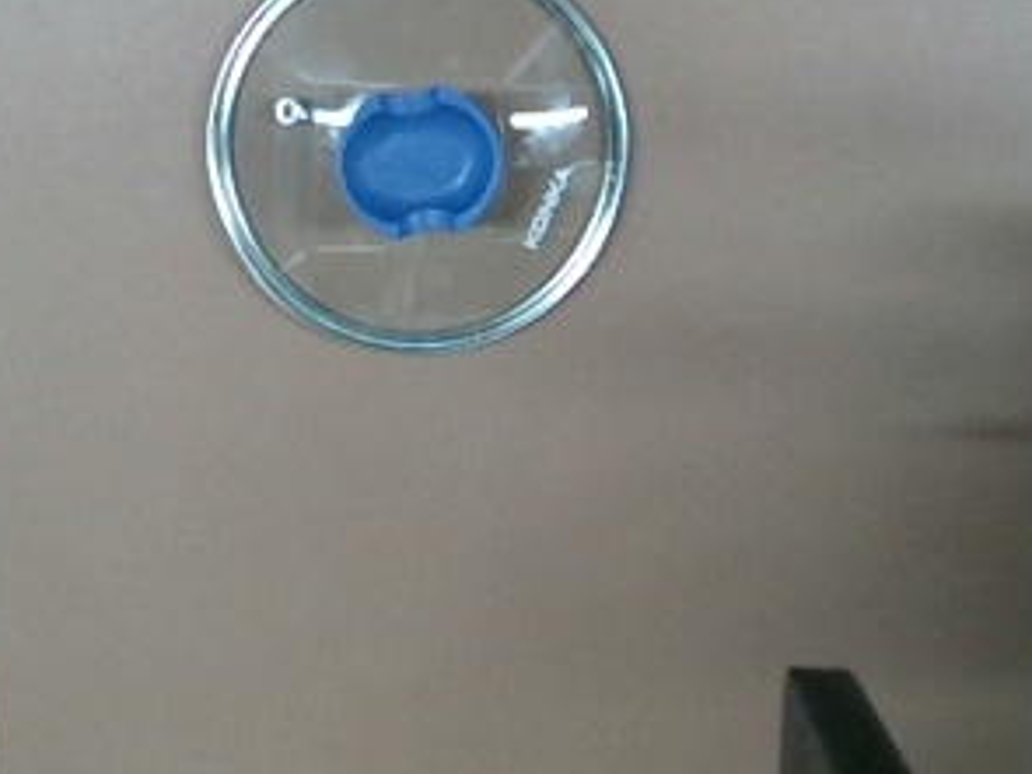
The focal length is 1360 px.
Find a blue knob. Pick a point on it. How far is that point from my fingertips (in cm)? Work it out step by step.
Where the fingertips would meet: at (384, 745), depth: about 16.4 cm
Blue knob: at (425, 155), depth: about 50.7 cm
Forward = object depth - fingertip depth = 50.7 - 16.4 = 34.3 cm
Right of the fingertips: about -0.6 cm
Down from the fingertips: about -9.1 cm
Straight-line distance = sqrt(forward^2 + right^2 + down^2) = sqrt(34.3^2 + (-0.6)^2 + (-9.1)^2) = 35.5 cm
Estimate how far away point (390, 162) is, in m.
0.509
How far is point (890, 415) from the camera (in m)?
0.594
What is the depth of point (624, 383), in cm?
59.0
